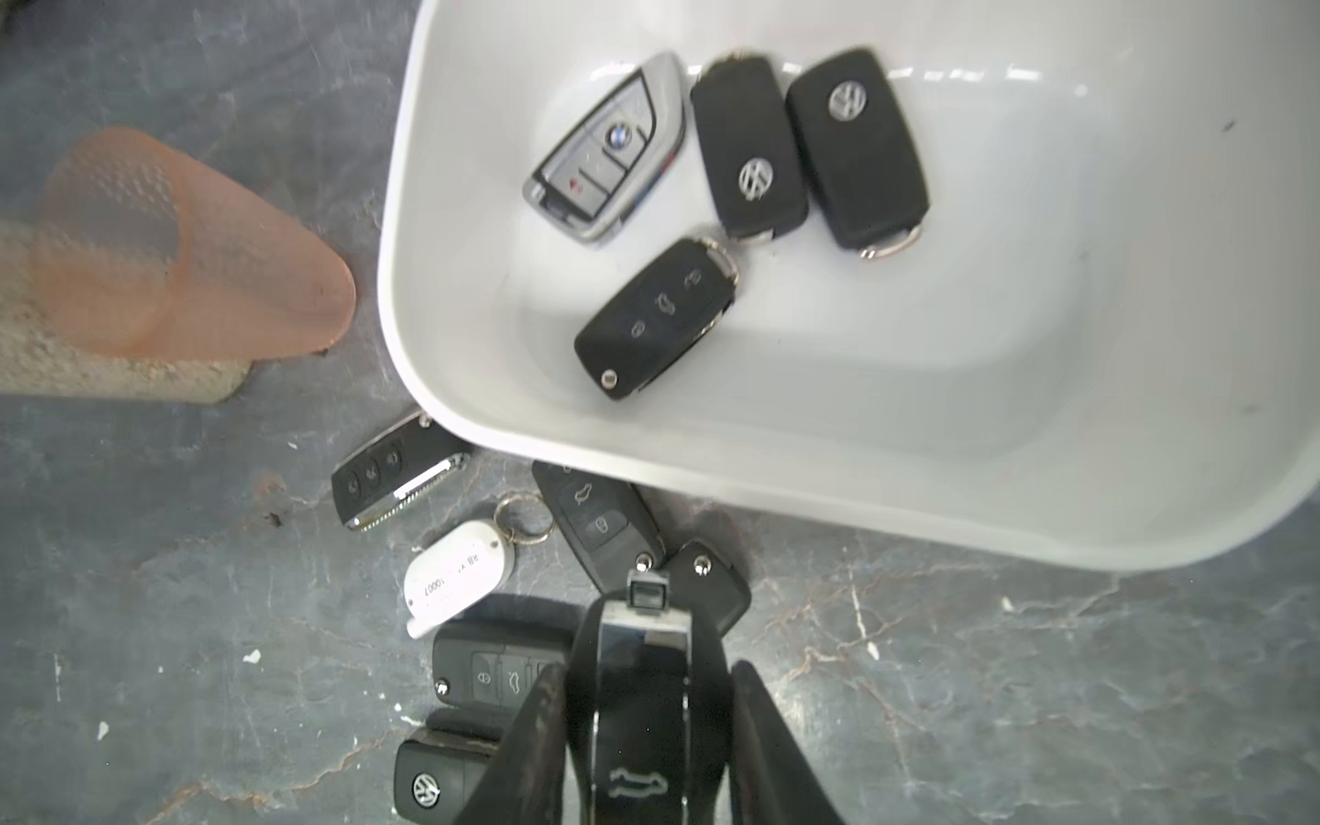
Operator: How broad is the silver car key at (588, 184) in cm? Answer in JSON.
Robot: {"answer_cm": 3.9}
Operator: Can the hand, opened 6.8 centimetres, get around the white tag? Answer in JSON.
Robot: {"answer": true}
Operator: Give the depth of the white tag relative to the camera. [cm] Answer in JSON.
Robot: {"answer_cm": 19.9}
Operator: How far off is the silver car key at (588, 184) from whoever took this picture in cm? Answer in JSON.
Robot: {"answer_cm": 18.7}
